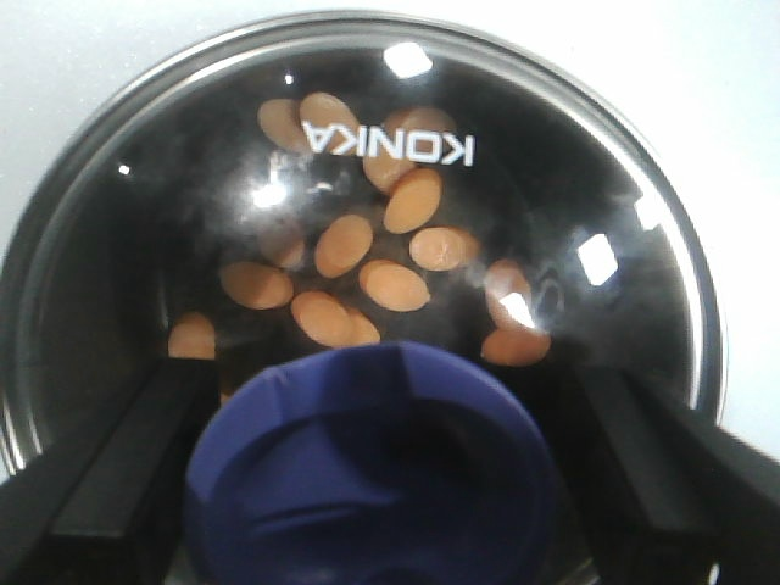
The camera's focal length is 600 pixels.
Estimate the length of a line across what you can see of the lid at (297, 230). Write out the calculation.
Real size ≈ 22.3 cm
Edge pixels: (10, 252), (679, 202)
Apparent size = sqrt((679 - 10)^2 + (252 - 202)^2) = 671 px
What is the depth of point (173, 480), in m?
0.082
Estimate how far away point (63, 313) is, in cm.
15.6
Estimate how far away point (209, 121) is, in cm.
12.3
